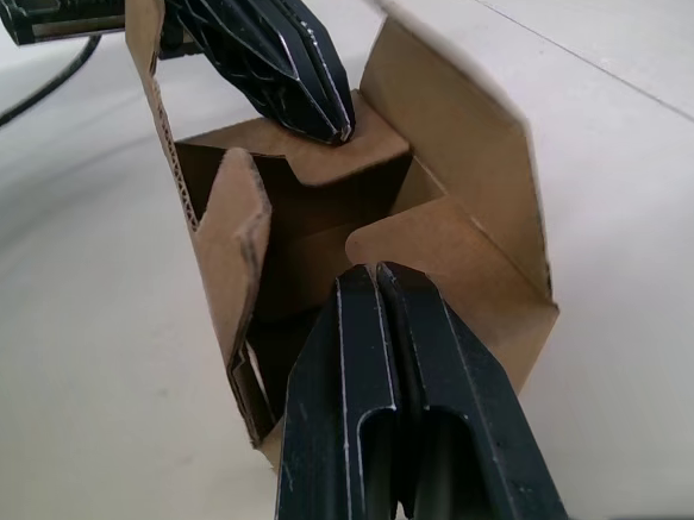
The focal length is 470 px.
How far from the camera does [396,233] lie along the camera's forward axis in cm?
11.9

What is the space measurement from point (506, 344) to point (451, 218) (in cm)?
3.6

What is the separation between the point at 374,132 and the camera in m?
0.144

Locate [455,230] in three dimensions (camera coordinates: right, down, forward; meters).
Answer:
(0.027, -0.007, 0.119)

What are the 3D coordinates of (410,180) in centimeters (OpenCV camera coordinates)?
(1.9, -2.4, 14.4)

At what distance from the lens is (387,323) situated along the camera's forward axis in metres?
0.071

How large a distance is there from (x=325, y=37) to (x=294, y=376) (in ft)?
0.341

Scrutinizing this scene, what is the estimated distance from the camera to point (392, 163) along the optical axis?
0.141m

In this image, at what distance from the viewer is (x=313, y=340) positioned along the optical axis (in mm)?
70

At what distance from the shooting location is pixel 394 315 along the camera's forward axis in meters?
0.074

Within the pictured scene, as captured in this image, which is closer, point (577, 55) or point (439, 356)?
point (439, 356)

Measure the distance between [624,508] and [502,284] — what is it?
2.78 inches

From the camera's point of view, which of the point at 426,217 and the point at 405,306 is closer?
the point at 405,306

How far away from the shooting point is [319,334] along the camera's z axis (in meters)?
0.071

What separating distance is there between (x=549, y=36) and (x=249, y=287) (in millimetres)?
306

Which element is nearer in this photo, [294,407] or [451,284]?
[294,407]

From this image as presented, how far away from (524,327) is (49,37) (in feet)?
0.541

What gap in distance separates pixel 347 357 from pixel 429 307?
0.018 metres

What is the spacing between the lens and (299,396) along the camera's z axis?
6.2cm

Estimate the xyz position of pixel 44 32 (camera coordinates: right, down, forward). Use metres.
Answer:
(-0.095, -0.072, 0.145)

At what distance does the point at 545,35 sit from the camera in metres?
0.305

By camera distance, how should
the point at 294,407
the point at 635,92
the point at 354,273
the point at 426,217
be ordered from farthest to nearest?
the point at 635,92 → the point at 426,217 → the point at 354,273 → the point at 294,407

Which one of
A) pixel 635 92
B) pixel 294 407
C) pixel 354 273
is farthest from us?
pixel 635 92
